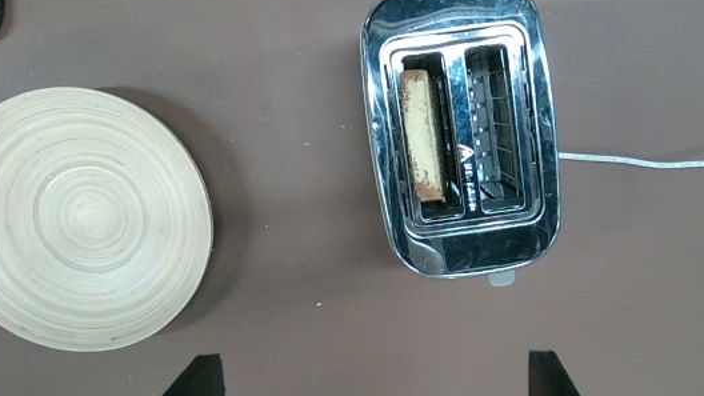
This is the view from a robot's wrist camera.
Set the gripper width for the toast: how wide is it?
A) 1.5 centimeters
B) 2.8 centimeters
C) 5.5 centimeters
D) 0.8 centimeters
B) 2.8 centimeters
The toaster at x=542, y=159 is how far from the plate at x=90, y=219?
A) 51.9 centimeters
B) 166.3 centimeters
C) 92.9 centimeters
A) 51.9 centimeters
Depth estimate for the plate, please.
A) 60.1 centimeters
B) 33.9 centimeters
A) 60.1 centimeters
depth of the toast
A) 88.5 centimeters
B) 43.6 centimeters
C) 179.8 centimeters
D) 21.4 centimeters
B) 43.6 centimeters
